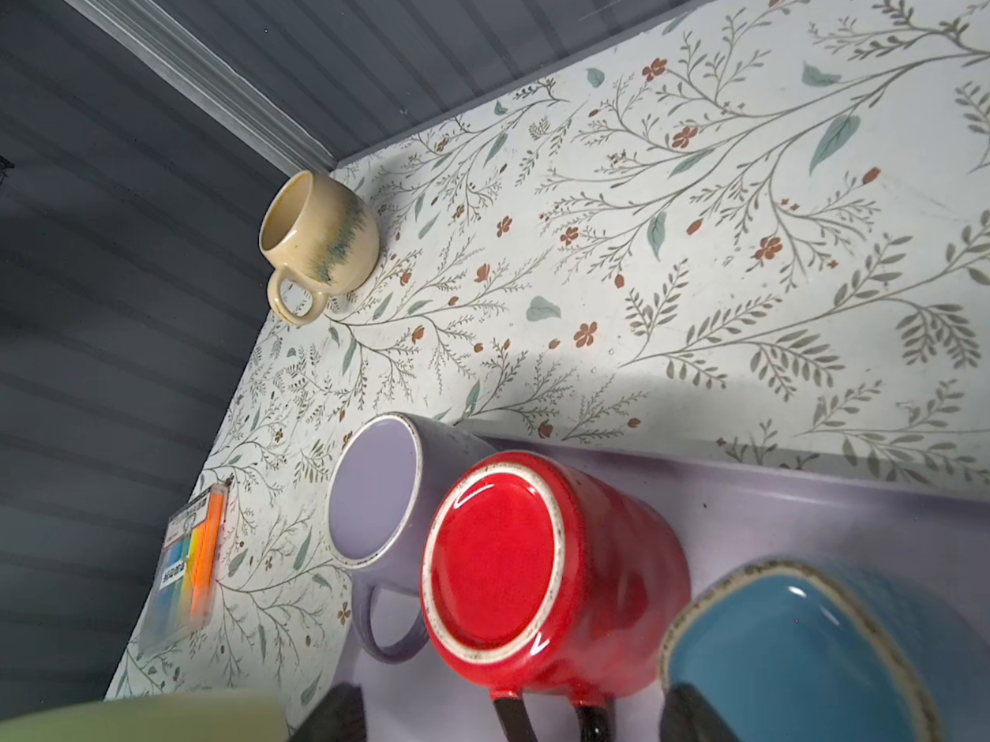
To get the red mug @ (553, 576) sharp after focusing on the blue mug @ (853, 682), would the focus have to move farther out?
Answer:
yes
To narrow the gap between the blue mug @ (853, 682) and the red mug @ (553, 576) by nudging only the red mug @ (553, 576), which side of the red mug @ (553, 576) do you touch, right or left, in the camera's view?
Answer:
left
Which image half, left or right, should the arm drop a lid in so it shares a side with the blue mug @ (853, 682)?
Answer:
right
Suppose someone stood far beyond both objects, looking straight back toward the camera. Which would be farther from them, the red mug @ (553, 576) or the blue mug @ (853, 682)?
Answer:
the blue mug
